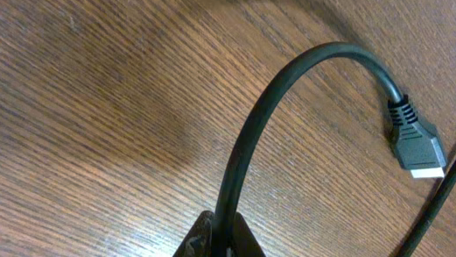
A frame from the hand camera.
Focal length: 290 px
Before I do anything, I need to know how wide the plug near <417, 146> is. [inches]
The plug near <417, 146>: about 1 in.
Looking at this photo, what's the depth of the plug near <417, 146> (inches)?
I'd say 6 in.
